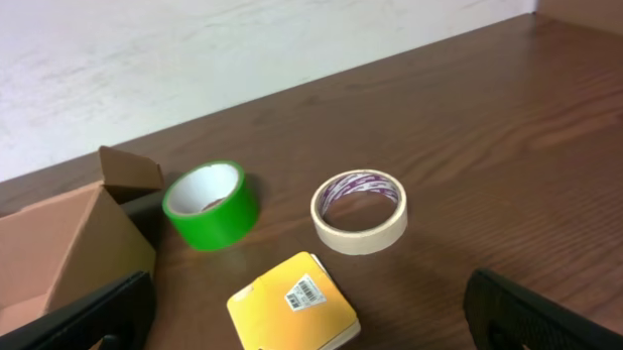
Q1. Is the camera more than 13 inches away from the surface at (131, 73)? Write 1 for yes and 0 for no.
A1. 1

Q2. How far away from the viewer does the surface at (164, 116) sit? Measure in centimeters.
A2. 59.3 centimeters

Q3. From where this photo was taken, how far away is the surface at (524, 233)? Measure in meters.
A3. 0.267 meters

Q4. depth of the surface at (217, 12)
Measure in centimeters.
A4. 51.6 centimeters

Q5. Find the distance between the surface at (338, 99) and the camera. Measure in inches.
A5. 20.8 inches

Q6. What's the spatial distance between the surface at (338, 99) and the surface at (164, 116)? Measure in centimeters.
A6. 31.8 centimeters

